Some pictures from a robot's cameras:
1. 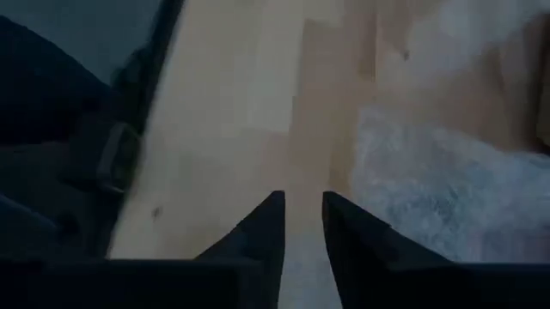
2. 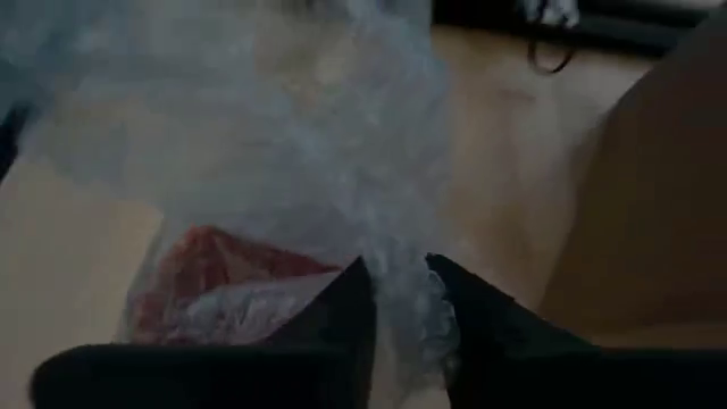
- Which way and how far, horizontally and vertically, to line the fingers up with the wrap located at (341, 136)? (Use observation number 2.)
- left: 0.031 metres / up: 0.003 metres
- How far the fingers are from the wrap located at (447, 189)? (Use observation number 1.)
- about 0.226 metres
